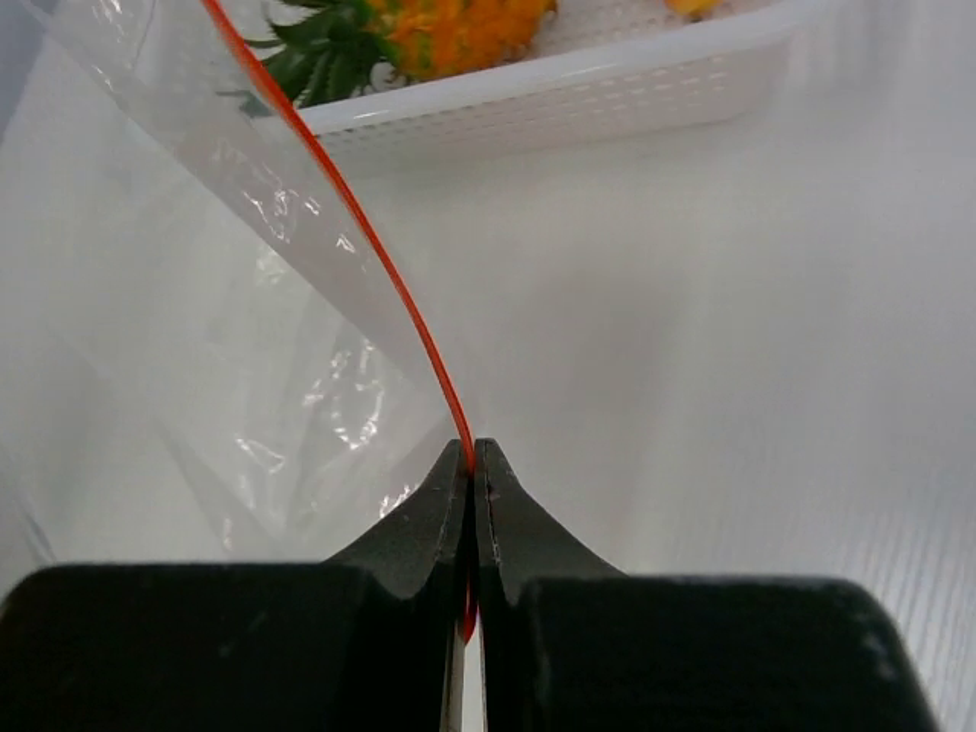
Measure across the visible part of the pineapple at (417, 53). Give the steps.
True size ≈ 13.7 cm
Edge pixels: (275, 53), (522, 53)
Size in the image = 522 - 275 = 247 px
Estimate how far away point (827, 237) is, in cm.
26.8
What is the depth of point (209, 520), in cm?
36.6
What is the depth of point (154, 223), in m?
0.445
